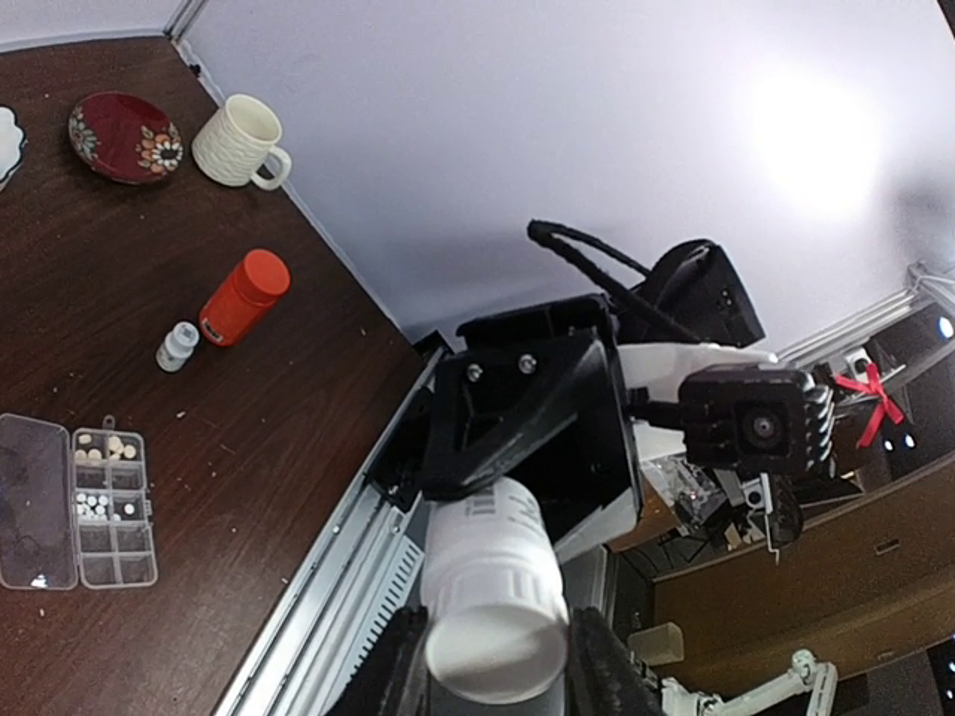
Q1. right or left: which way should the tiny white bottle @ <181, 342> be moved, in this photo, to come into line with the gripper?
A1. right

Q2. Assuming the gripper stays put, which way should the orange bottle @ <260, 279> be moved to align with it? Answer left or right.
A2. right

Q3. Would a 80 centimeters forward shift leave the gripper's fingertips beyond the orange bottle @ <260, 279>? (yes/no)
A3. yes

